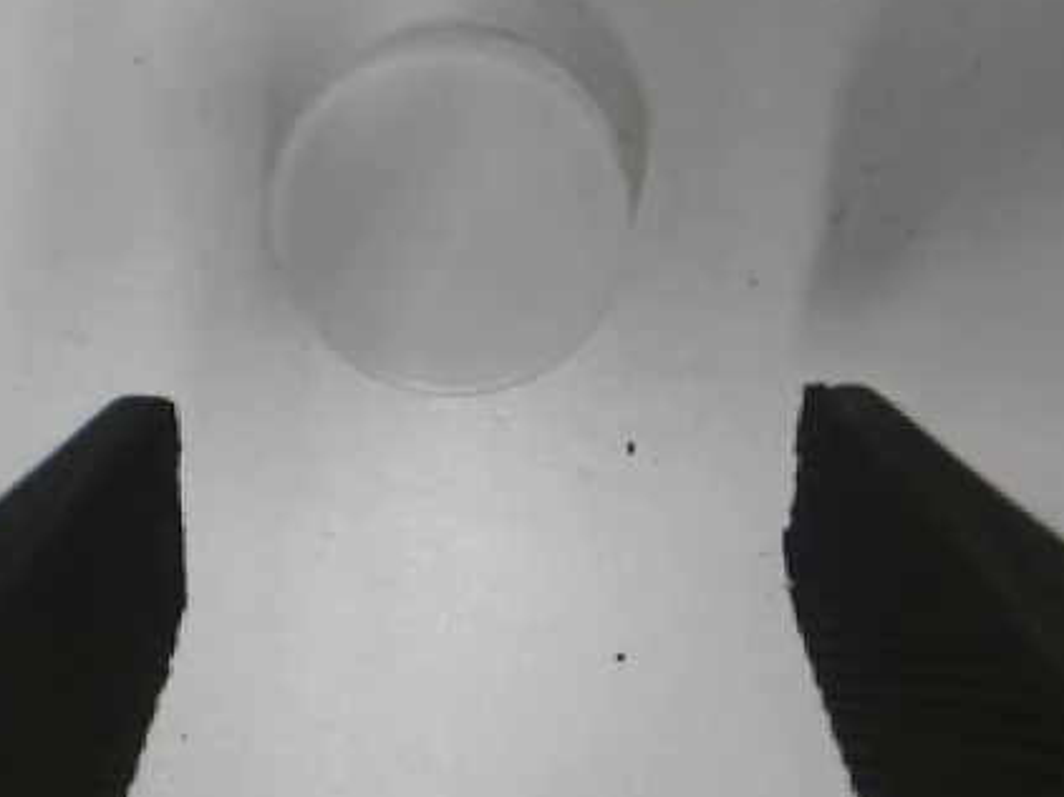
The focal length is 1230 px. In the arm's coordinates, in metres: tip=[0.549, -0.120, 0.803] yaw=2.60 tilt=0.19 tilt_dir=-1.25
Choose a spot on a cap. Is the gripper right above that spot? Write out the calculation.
Cap: at (455, 208)
Where the gripper would land: (512, 394)
Gap right in the picture ≈ -0.007 m
Gap up in the picture ≈ 0.020 m
Picture right, in the arm's axes = (cos(yaw), sin(yaw)) = (cos(2.60), sin(2.60)) = (-0.857, 0.516)
Picture up, in the arm's axes = (-sin(yaw), cos(yaw)) = (-0.516, -0.857)
Move = gap right · picture right + gap up · picture up = -0.007 · (-0.857, 0.516) + 0.020 · (-0.516, -0.857) = (-0.004, -0.021) m
Goal = tip + move = (0.549, -0.120) + (-0.004, -0.021) = (0.545, -0.141) m
Length of the move = √((-0.004)² + (-0.021)²) = 0.021 m
Lined up (within 0.02 m)? 0.021 ≥ 0.02, so no
